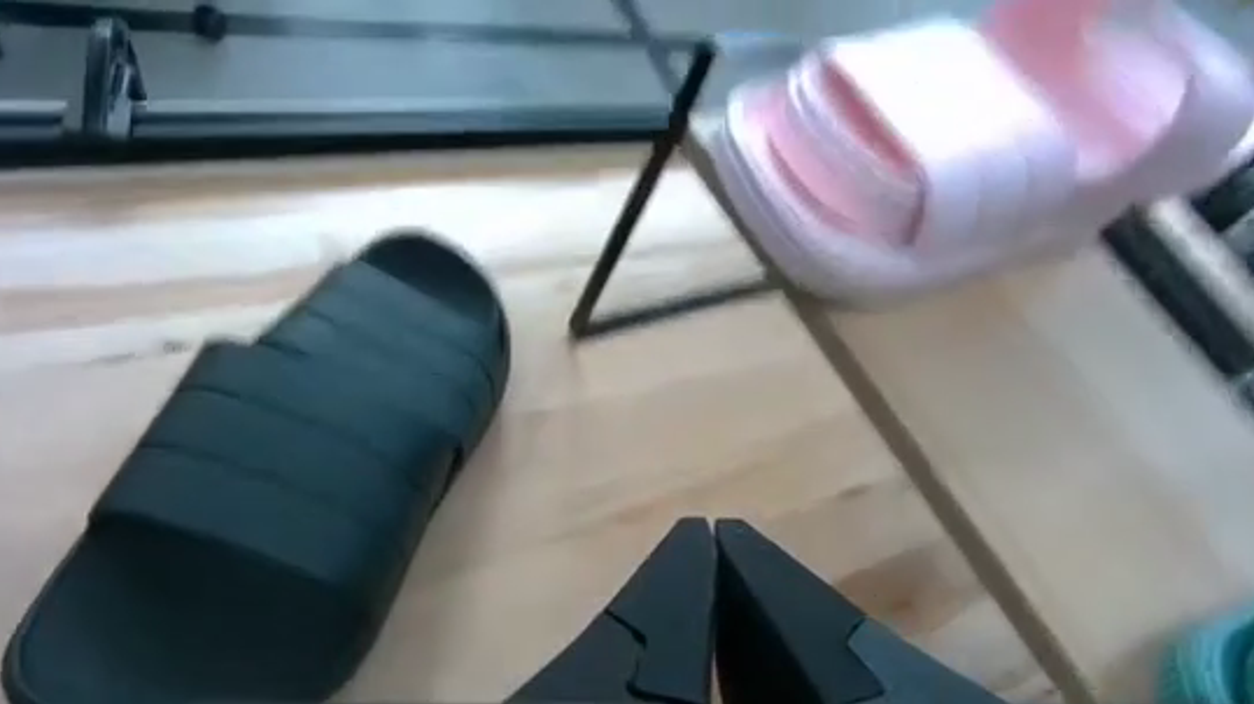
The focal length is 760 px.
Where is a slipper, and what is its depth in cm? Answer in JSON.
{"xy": [217, 595], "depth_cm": 22.4}
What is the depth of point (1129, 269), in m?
0.710
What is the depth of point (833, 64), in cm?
27.3
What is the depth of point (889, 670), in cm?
6.2
